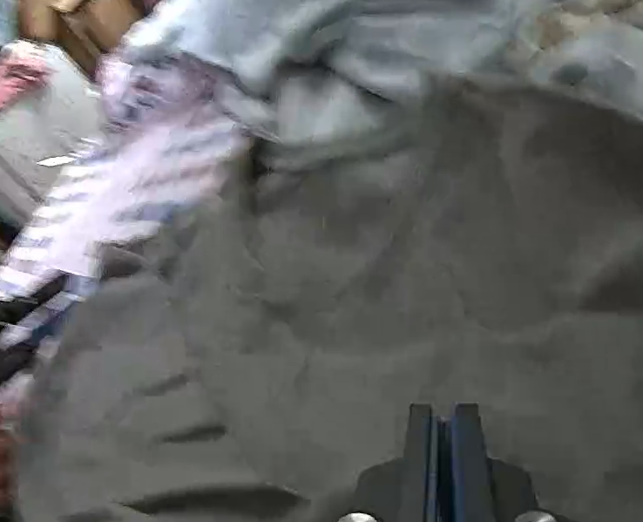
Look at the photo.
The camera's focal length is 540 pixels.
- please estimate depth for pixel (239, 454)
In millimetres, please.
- 208 millimetres
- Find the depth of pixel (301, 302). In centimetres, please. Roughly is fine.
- 27 centimetres
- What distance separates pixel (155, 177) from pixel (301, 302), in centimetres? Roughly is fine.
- 41 centimetres
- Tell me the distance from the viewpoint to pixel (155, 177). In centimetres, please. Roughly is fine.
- 61 centimetres
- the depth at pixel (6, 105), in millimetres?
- 1260 millimetres
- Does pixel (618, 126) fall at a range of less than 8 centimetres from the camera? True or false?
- false
